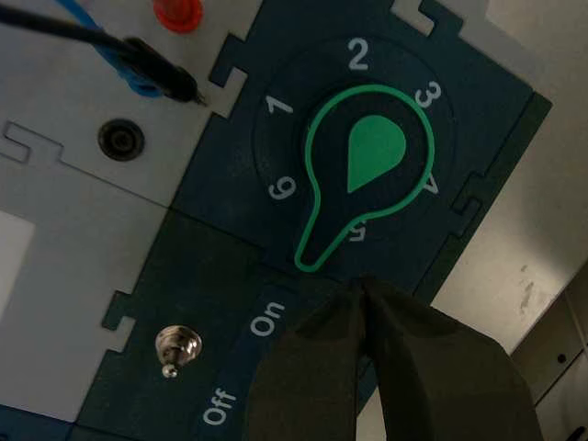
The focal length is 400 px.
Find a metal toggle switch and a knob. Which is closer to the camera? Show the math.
Metal toggle switch: at (176, 347), depth ≈ 14.9 cm
Knob: at (370, 155), depth ≈ 12.2 cm
Depths: 12.2 < 14.9
Answer: knob
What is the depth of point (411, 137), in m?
0.123
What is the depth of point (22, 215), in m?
0.132
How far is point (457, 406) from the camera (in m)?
0.069
